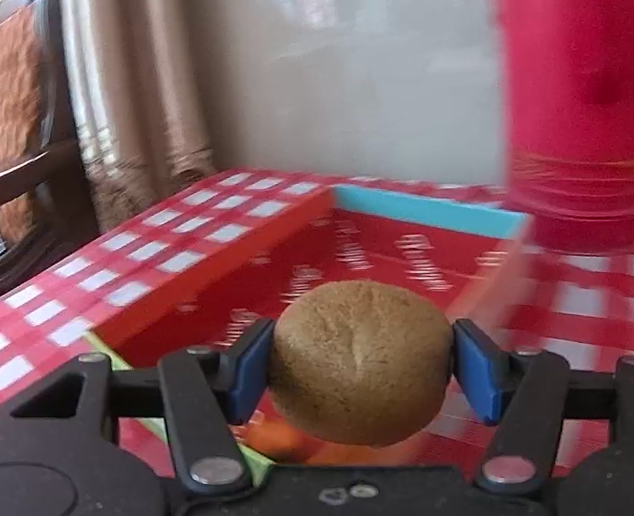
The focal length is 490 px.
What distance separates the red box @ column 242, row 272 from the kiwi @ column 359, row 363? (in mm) 246
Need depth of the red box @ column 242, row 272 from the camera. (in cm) 35
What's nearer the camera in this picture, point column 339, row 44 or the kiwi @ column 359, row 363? kiwi @ column 359, row 363
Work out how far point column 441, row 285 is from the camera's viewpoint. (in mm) 355
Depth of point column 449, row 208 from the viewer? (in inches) 14
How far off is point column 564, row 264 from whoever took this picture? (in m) 0.35
